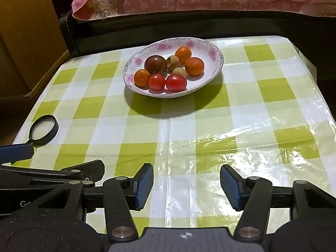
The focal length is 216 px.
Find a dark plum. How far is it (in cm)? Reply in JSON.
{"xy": [154, 64], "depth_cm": 37.6}
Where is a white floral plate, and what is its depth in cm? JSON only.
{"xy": [214, 54], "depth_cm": 39.7}
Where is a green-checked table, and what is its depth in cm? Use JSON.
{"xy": [259, 121], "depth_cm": 30.6}
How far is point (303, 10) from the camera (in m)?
0.402
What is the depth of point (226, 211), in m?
0.225
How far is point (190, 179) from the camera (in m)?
0.260
